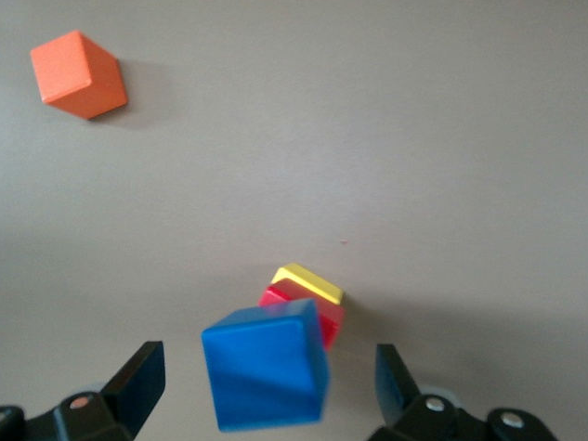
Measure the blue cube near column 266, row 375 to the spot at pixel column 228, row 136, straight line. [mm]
228

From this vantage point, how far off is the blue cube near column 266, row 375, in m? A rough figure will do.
0.16

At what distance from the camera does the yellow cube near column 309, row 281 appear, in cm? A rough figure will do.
28

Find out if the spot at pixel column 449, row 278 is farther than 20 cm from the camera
Yes.

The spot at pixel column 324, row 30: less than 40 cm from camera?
Yes.

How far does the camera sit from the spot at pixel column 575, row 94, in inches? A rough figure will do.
11

